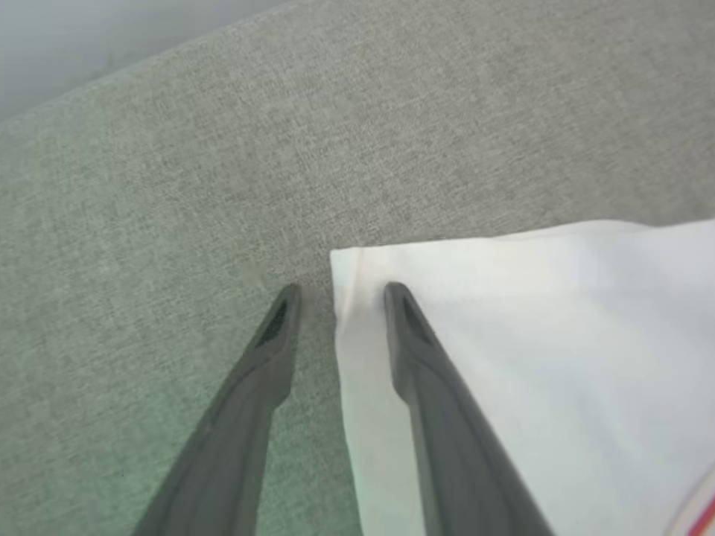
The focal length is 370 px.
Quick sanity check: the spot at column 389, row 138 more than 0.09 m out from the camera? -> Yes.
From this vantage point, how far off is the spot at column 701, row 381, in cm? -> 11.5 cm.
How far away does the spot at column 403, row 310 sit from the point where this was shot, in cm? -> 9.8 cm.
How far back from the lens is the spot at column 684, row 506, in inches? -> 4.1 in.
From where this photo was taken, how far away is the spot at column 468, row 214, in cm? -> 11.9 cm.
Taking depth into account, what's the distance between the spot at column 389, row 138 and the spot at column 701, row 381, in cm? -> 13.0 cm.
